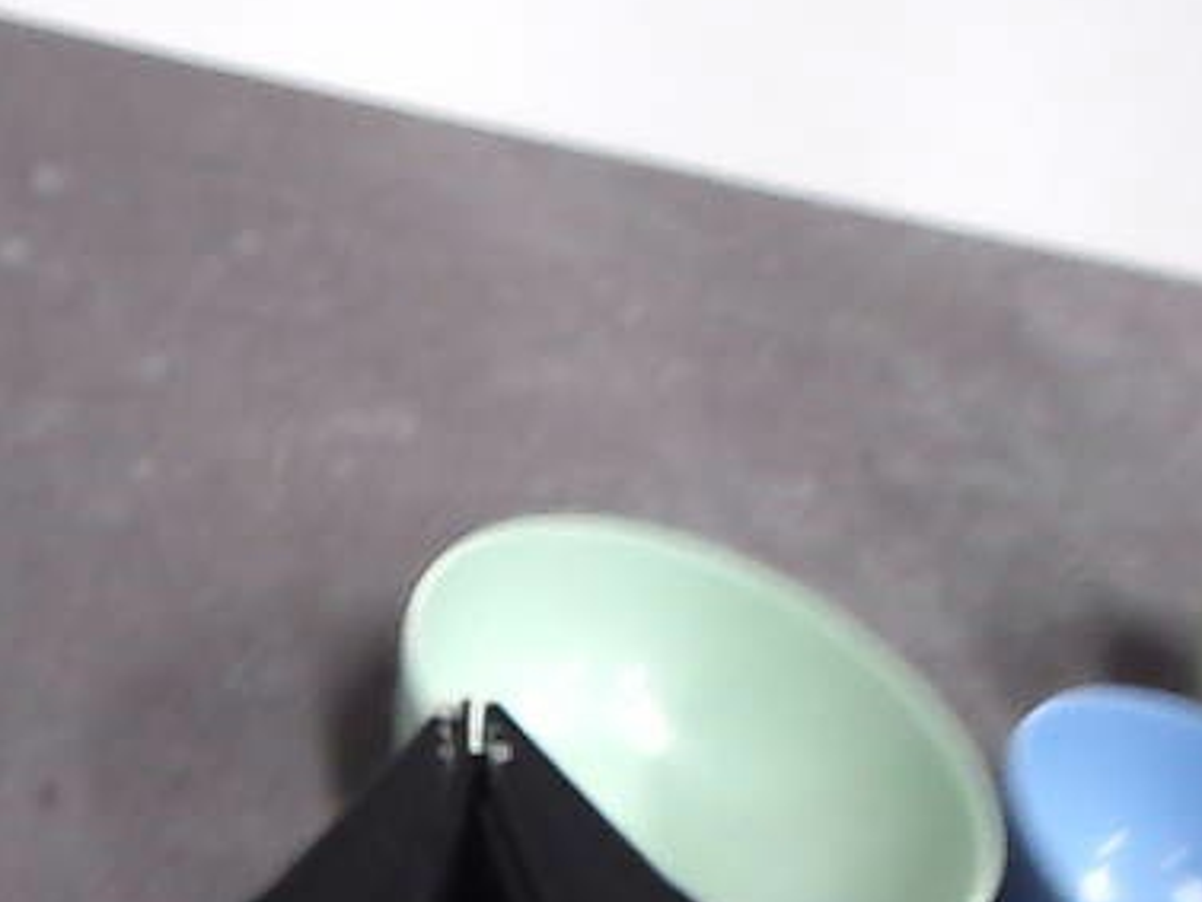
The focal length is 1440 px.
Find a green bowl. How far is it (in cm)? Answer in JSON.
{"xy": [769, 753], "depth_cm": 36.9}
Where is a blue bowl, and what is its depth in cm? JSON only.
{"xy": [1200, 874], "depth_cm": 39.4}
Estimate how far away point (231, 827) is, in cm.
32.0
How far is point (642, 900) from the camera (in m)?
0.093
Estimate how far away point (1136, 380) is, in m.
0.841
